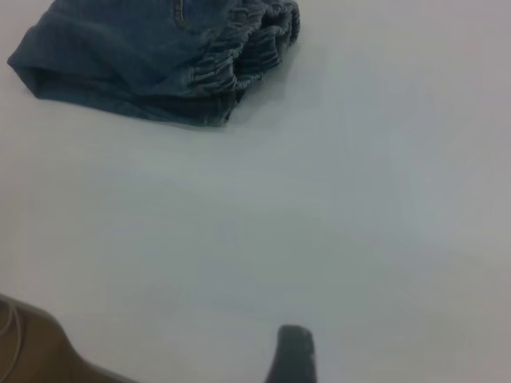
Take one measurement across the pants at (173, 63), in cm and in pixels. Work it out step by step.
Actual span: about 28.0 cm
Endpoints: (8, 63), (280, 63)
Apparent span = 280 - 8 = 272 px
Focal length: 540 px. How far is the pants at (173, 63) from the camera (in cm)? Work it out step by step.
Distance from the camera = focal length * actual span / apparent span = 540 * 28.0 / 272 = 55.6 cm
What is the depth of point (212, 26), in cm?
54.4
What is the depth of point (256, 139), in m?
0.542
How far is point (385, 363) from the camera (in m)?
0.416
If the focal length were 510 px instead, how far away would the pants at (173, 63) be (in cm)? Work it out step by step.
Distance from the camera = focal length * actual span / apparent span = 510 * 28.0 / 272 = 52.5 cm
